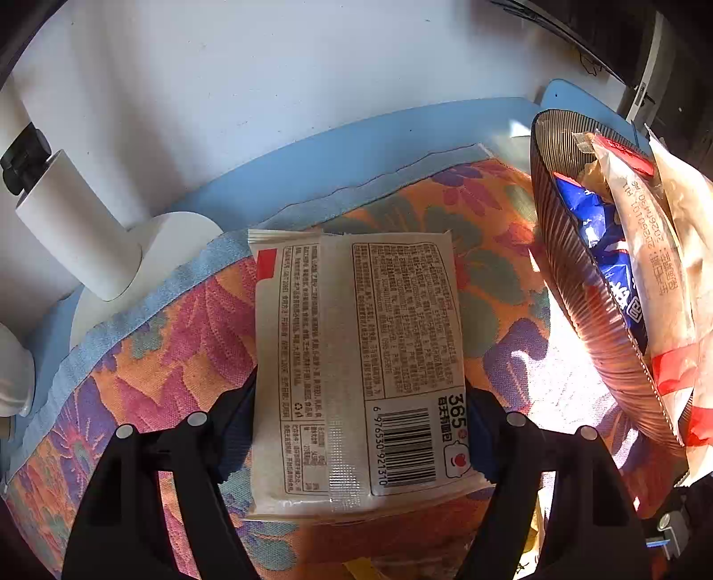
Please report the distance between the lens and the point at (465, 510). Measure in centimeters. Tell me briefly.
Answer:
It's roughly 8.8 centimetres from the lens.
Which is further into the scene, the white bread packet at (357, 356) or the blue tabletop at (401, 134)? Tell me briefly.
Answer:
My answer is the blue tabletop.
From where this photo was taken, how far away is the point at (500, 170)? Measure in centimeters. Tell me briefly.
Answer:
It's roughly 18.9 centimetres from the lens.
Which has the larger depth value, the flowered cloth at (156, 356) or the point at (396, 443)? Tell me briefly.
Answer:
That's the flowered cloth at (156, 356).
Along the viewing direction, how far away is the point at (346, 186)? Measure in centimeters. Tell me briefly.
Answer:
Looks like 19.7 centimetres.
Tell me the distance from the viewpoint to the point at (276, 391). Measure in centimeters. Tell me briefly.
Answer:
It's 9.4 centimetres away.
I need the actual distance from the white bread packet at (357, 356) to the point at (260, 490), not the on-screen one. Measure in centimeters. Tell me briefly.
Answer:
6.4 centimetres
